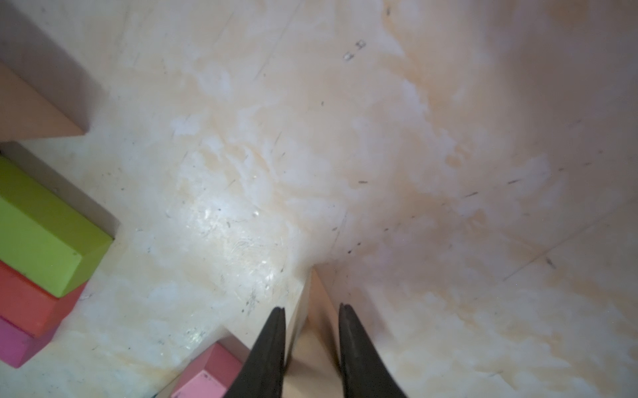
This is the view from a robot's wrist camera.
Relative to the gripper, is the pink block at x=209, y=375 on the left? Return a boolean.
True
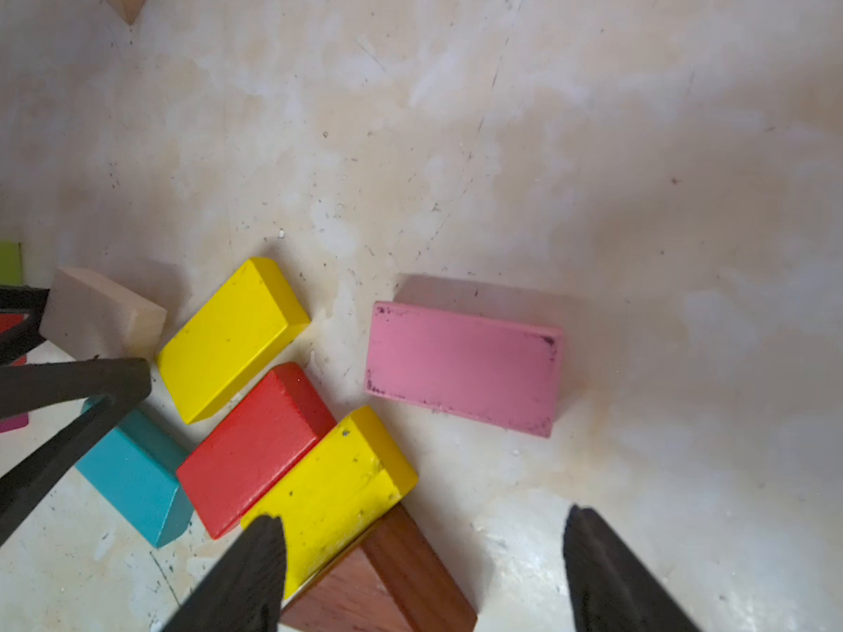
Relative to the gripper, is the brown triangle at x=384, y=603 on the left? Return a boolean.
True
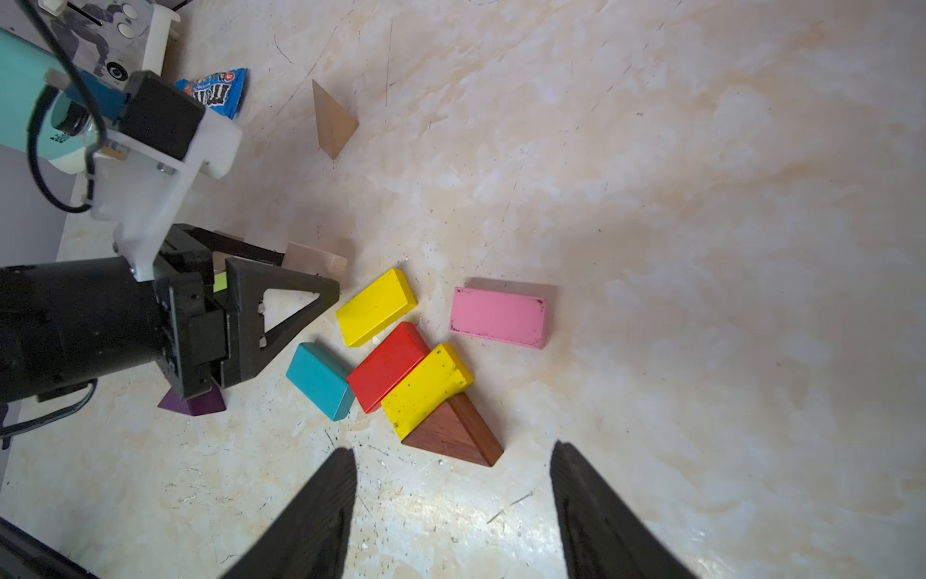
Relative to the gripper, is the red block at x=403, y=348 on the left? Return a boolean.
True
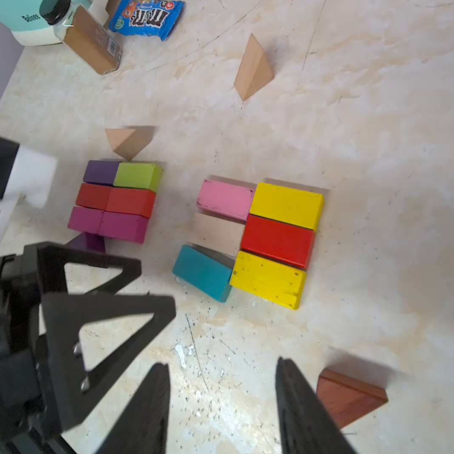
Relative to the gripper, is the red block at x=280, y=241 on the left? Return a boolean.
False
